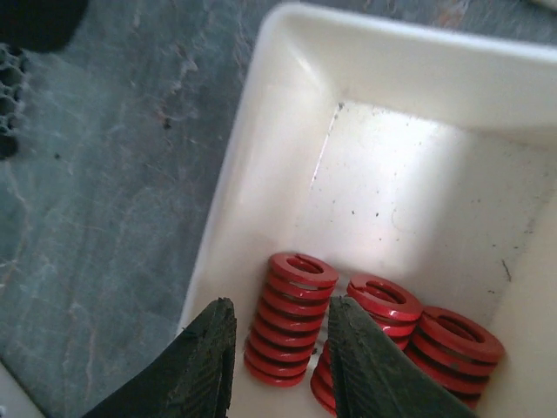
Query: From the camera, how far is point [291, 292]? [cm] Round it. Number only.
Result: 14
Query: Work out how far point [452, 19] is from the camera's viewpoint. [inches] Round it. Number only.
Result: 5
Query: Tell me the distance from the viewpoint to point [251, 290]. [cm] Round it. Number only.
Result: 16
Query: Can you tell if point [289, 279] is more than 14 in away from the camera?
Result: No.
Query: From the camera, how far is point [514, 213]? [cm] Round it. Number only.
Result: 14
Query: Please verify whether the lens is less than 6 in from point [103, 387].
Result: No.
